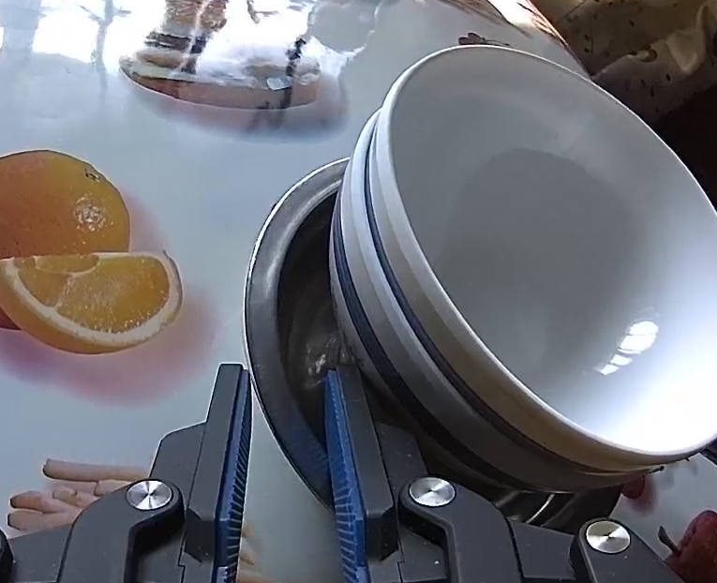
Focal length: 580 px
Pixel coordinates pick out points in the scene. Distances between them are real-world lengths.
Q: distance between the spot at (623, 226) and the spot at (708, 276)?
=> 31 mm
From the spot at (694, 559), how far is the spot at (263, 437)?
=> 197 mm
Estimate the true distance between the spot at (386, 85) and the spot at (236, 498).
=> 231 mm
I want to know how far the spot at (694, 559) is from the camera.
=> 201 mm
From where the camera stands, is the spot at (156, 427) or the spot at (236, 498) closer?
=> the spot at (236, 498)
